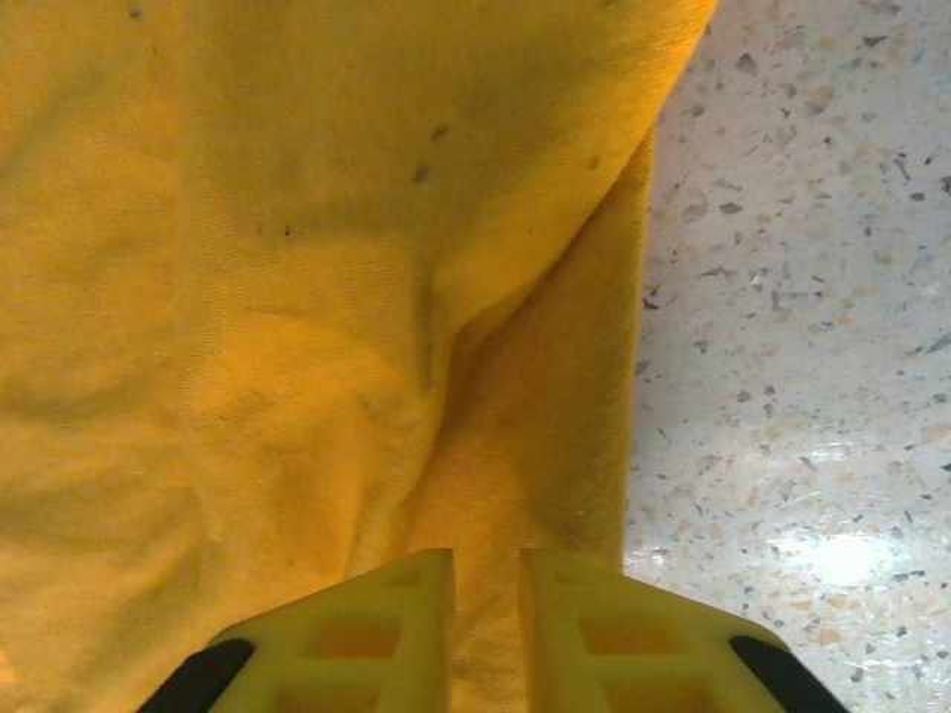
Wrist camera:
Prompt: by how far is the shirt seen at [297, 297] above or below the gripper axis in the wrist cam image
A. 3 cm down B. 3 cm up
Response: B.

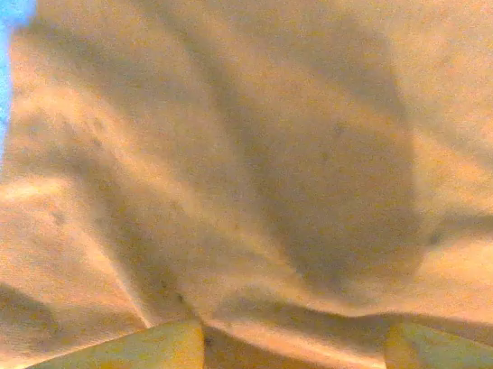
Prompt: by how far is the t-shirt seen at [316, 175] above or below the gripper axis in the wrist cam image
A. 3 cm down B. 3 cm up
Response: B.

